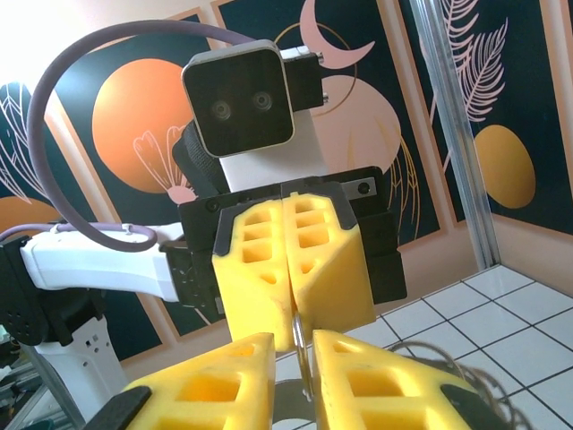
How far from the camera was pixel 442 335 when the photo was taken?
0.661m

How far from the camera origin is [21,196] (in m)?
0.700

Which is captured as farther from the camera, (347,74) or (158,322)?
(158,322)

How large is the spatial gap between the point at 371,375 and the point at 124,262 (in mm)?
289

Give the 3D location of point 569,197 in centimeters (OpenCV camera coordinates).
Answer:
(47.2, -3.5, 58.3)

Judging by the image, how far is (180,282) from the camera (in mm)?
284

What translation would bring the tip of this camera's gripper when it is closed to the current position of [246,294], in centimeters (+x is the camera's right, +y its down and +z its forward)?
(-1.4, -1.2, 1.3)

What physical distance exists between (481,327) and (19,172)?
932 millimetres

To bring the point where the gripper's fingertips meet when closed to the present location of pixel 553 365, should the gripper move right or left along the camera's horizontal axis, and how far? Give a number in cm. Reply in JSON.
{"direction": "right", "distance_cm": 39.5}

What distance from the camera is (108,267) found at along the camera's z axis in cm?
32.1

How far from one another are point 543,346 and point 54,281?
68.6cm

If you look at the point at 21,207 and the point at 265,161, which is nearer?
the point at 265,161

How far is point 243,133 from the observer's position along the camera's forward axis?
6.32 inches

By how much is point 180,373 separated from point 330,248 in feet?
0.188

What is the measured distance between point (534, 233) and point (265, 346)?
2.586 ft

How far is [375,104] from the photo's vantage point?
0.758m

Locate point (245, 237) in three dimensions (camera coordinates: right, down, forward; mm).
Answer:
(-15, 7, 129)

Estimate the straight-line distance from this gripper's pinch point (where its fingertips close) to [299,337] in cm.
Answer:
0.4

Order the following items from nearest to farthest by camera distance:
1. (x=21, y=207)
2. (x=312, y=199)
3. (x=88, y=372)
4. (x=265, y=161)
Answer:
1. (x=312, y=199)
2. (x=265, y=161)
3. (x=88, y=372)
4. (x=21, y=207)

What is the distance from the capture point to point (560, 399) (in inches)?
18.49

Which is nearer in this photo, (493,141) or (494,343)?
(494,343)

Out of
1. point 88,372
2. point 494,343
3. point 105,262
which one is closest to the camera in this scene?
point 105,262

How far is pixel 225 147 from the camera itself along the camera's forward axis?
0.163 m

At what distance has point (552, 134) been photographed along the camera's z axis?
0.569m

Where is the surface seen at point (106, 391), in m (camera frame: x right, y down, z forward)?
(-0.221, 0.211, 0.430)

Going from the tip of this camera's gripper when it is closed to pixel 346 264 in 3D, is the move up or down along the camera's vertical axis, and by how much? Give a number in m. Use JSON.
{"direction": "up", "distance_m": 0.020}

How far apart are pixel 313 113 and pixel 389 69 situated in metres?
0.185
